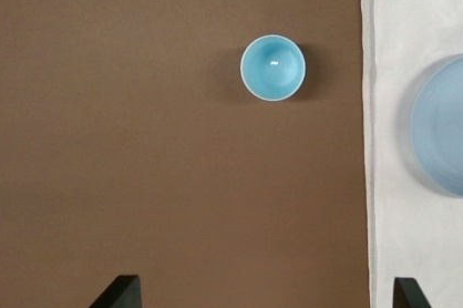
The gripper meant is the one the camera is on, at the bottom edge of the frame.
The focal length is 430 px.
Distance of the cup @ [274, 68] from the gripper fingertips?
My estimate: 438 mm.
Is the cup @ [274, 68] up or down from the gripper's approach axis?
Go up.
